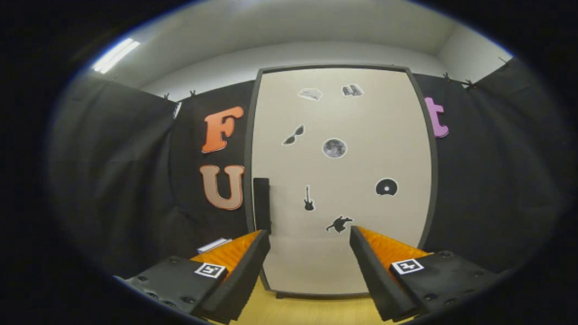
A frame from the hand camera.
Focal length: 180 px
The distance of the point at <274, 120> from the cabinet door seen at <342, 185> is about 0.210 meters.
The scene depth at the point at <274, 120> is 0.378 meters.
In camera coordinates, the cabinet door seen at <342, 185> has a depth of 0.323 meters.
Measured from the camera, the farther of the point at <228, 285> and the point at <307, 146> is the point at <307, 146>.
